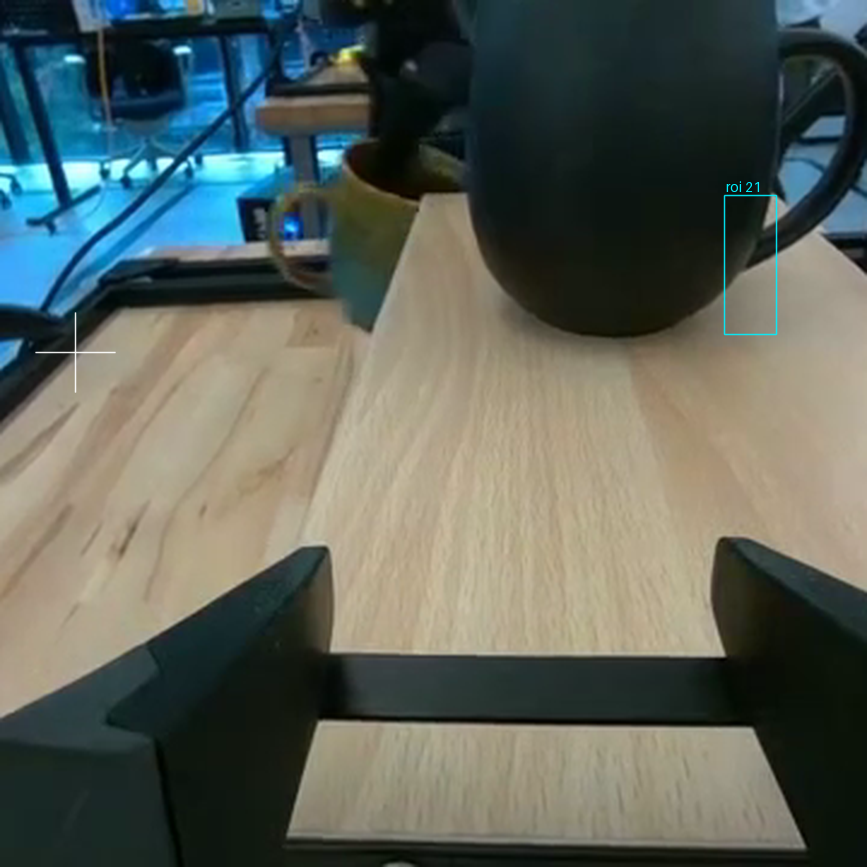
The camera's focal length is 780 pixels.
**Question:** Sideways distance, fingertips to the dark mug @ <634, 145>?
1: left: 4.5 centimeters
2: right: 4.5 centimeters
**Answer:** 2

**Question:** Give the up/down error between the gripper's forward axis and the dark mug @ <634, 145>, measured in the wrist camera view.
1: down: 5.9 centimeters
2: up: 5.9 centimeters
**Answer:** 2

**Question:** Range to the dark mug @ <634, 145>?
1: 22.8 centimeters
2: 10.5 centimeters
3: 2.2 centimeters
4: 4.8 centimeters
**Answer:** 1

